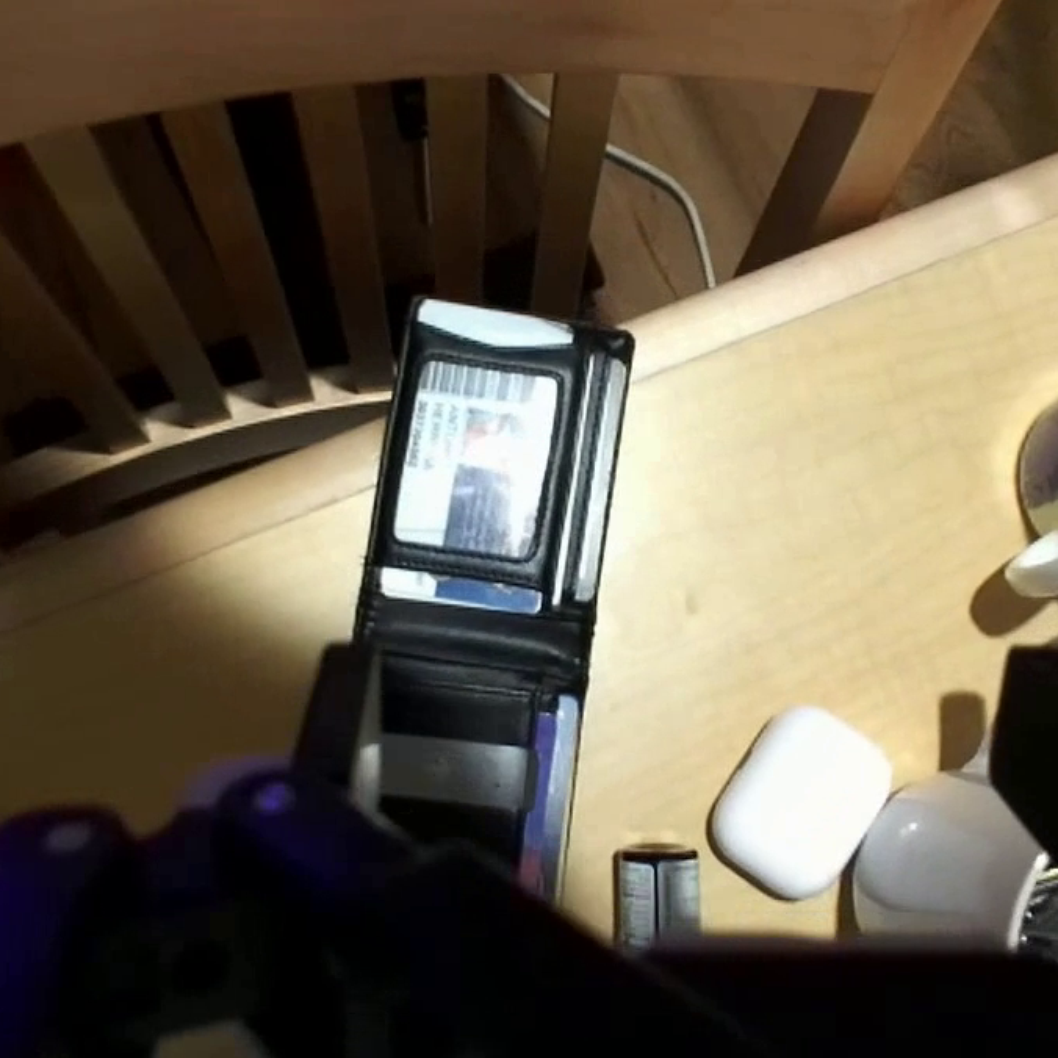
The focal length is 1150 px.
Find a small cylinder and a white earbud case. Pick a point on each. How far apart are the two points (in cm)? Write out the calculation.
Small cylinder: pixel (658, 894), depth ≈ 37.1 cm
White earbud case: pixel (803, 802), depth ≈ 38.7 cm
Gap across the image ≈ 5.8 cm
Depth gap = 38.7 − 37.1 = 1.6 cm
Straight-line distance = √(gap across the image² + depth gap²) = √(5.8² + 1.6²) = 6.0 cm
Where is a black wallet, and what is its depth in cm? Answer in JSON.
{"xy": [476, 628], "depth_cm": 38.6}
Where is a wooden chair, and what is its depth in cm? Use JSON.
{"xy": [210, 50], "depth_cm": 34.9}
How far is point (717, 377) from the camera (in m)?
0.419
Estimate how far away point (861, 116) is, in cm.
40.2
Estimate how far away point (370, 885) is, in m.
0.095
